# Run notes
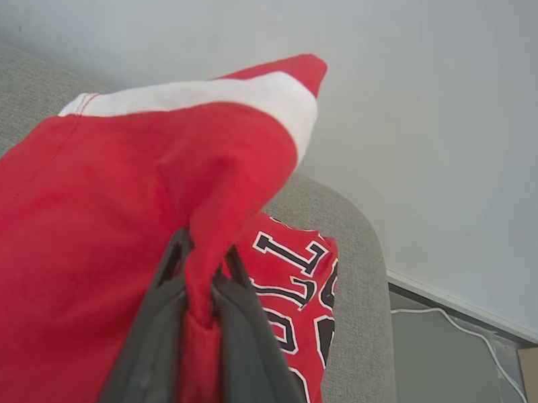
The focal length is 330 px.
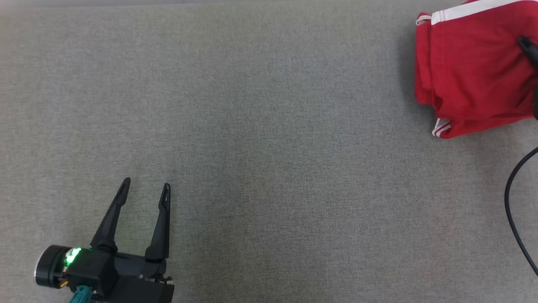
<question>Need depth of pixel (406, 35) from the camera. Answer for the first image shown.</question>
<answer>around 364mm</answer>
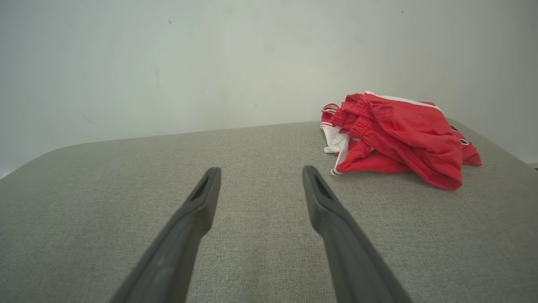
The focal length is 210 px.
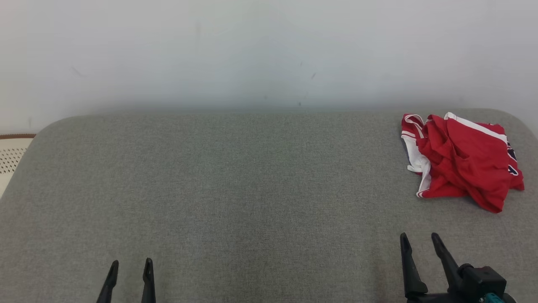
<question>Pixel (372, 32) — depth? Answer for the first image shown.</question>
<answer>around 365mm</answer>
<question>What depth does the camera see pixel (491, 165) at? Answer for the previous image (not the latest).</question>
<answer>around 271mm</answer>
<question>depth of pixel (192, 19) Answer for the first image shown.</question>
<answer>around 363mm</answer>
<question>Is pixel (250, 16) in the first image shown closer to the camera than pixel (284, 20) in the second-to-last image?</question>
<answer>yes</answer>
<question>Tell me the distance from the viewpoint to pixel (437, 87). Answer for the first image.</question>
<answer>around 407mm</answer>
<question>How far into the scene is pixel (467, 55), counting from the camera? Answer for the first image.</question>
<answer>around 374mm</answer>
